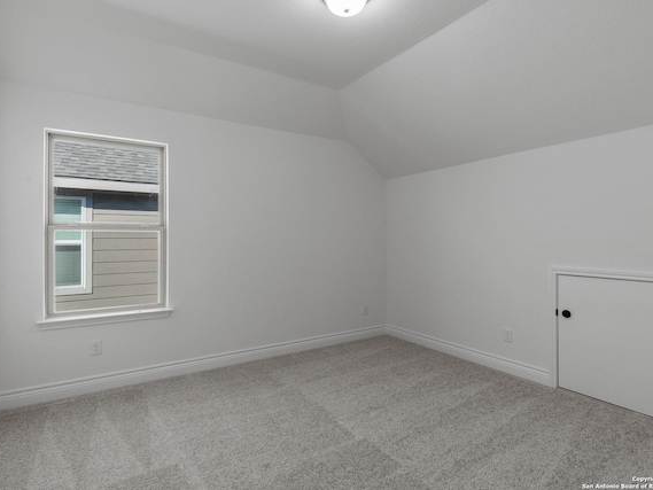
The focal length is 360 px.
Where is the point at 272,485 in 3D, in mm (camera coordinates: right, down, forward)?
(-268, 1188, 1763)

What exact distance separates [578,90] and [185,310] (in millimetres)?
3430

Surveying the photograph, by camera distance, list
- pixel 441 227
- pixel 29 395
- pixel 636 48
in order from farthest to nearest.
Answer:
pixel 441 227 > pixel 29 395 > pixel 636 48

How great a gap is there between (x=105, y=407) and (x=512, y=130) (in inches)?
148

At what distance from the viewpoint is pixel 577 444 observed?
84.6 inches

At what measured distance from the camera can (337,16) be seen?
2321mm

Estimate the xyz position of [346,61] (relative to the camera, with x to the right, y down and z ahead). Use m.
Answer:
(0.15, -1.46, 2.87)

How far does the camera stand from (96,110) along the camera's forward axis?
108 inches

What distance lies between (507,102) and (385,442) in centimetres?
256

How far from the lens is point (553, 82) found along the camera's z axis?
2.48 meters

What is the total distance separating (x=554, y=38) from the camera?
7.30ft

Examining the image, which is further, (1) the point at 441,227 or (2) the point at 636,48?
(1) the point at 441,227

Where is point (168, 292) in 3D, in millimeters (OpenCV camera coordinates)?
(-1390, 412, 3096)

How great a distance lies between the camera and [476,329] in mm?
3550

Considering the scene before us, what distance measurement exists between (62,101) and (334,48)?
2078 millimetres

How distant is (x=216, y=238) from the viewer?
333cm

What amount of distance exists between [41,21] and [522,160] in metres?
3.69

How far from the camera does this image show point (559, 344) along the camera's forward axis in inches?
116

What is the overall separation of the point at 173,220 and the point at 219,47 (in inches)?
56.8

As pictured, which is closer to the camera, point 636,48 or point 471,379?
point 636,48

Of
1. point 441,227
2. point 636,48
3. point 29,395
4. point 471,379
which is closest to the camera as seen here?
point 636,48

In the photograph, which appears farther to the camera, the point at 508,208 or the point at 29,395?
the point at 508,208

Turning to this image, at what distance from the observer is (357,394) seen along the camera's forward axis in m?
2.81
